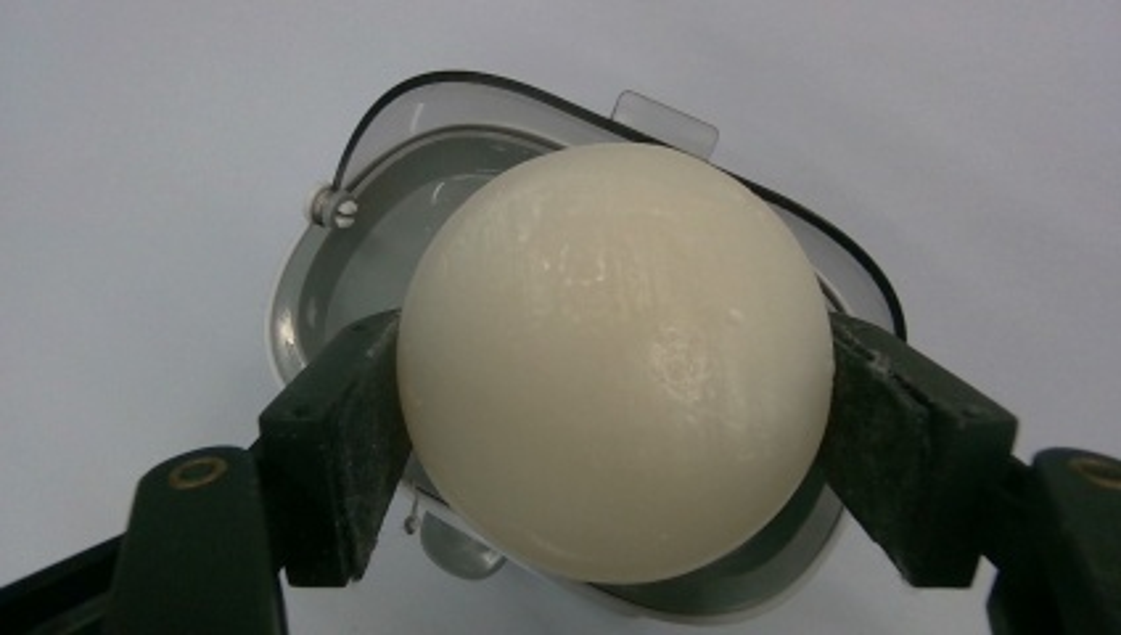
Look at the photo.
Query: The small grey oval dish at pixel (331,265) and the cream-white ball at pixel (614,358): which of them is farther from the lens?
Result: The small grey oval dish
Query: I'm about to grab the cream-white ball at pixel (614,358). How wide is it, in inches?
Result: 2.5 inches
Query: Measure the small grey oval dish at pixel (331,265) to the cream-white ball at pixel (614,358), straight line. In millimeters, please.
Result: 86 millimeters
